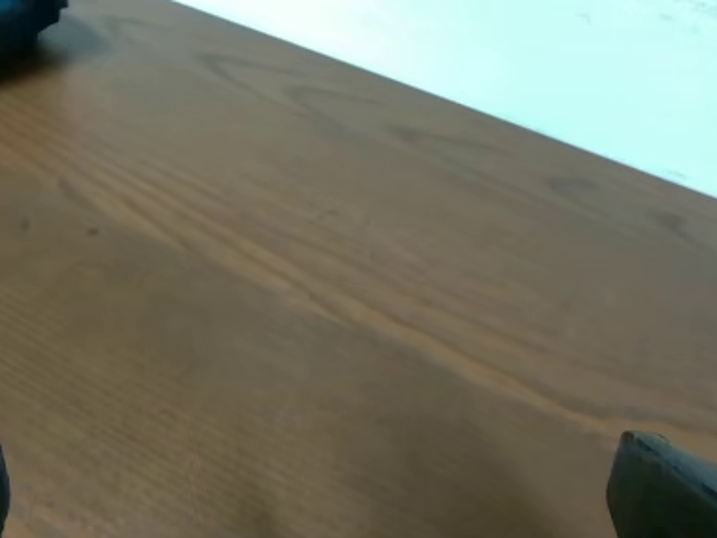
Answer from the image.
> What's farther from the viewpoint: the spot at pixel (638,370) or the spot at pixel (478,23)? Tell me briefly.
The spot at pixel (478,23) is farther.
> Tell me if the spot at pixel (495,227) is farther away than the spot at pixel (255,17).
No
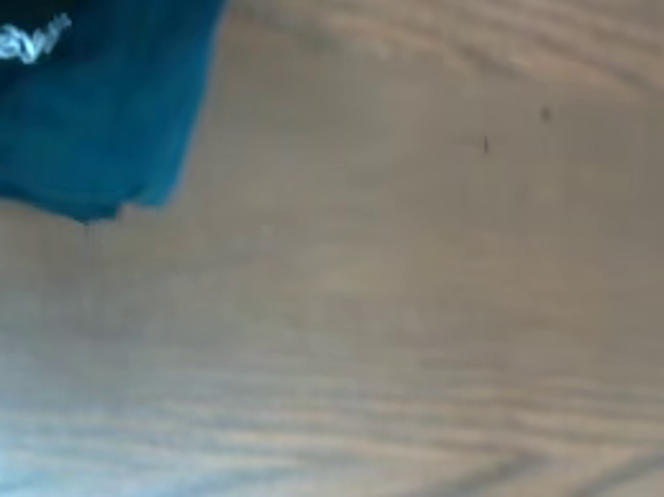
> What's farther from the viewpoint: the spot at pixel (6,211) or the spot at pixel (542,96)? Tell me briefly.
The spot at pixel (542,96) is farther.
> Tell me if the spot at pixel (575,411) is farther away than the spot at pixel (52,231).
Yes
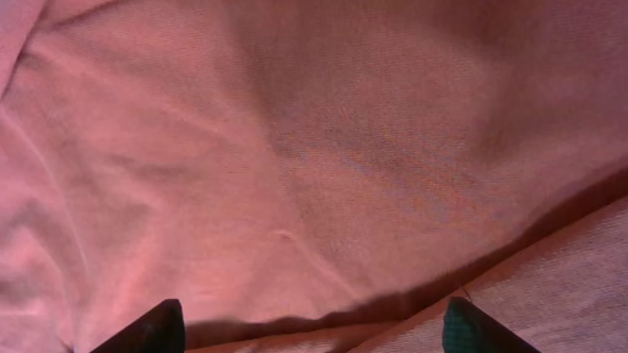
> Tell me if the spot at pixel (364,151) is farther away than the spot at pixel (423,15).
Yes
